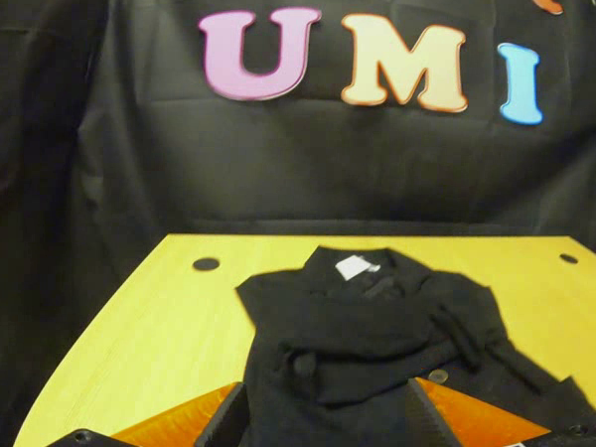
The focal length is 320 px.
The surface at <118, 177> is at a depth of 79.0 cm.
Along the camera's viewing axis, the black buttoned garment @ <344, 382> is 27.3 cm out.
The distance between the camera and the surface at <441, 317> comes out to 32.0 cm.
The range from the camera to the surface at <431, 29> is 60.7 cm.
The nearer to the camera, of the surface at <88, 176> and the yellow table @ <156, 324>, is the yellow table @ <156, 324>.
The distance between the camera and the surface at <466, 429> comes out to 7.3 cm.
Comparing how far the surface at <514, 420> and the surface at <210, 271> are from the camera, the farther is the surface at <210, 271>.
